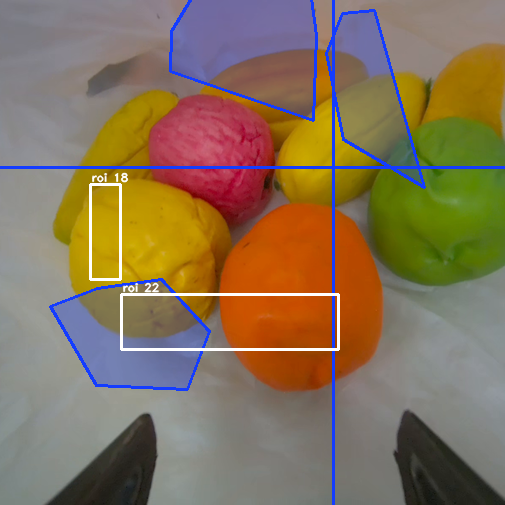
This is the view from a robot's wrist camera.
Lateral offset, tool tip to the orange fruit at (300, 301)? Right 1.0 cm
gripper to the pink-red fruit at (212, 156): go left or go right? Left
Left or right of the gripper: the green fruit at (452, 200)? Right
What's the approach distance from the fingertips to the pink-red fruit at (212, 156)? 8.2 cm
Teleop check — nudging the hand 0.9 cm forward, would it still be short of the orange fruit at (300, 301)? Yes
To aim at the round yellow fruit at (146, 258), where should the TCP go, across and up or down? Left 5.0 cm / up 4.0 cm
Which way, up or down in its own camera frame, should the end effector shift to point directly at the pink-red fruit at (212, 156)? Up
